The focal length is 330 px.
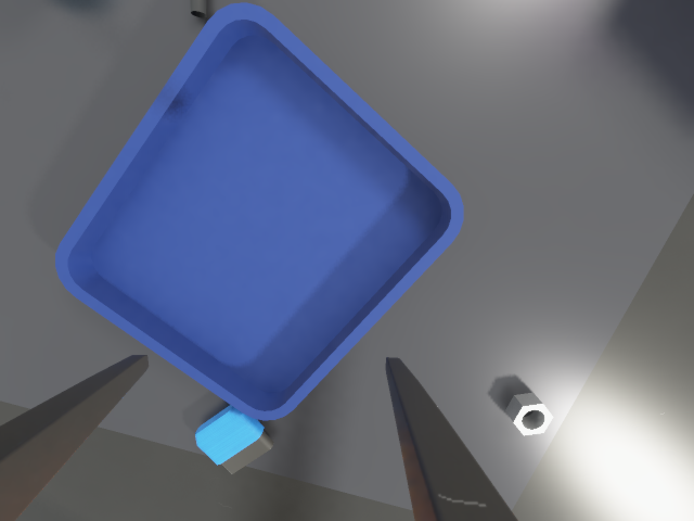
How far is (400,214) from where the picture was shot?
0.544ft

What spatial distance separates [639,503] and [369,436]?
182 mm

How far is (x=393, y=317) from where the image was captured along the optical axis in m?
0.182

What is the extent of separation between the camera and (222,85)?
0.151 metres

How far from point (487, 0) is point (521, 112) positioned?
0.163 feet

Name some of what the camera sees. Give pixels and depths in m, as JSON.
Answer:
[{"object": "tray", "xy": [257, 218], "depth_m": 0.166}, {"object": "plug", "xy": [232, 439], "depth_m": 0.190}, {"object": "nut", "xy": [531, 420], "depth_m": 0.194}]

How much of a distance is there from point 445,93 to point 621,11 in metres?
0.083

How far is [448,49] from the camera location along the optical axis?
0.151 metres

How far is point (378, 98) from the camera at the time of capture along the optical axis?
0.156 meters

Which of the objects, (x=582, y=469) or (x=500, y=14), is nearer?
(x=500, y=14)

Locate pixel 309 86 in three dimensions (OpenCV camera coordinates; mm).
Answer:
(-17, -79, 152)

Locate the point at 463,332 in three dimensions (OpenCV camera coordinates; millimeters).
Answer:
(64, 40, 185)

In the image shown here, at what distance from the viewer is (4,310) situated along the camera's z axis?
0.593 ft

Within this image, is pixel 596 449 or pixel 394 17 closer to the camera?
pixel 394 17

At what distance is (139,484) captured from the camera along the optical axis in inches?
8.27

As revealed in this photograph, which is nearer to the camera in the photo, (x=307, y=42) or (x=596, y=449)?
(x=307, y=42)

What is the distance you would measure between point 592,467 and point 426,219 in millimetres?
191

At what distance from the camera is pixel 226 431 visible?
7.44 inches
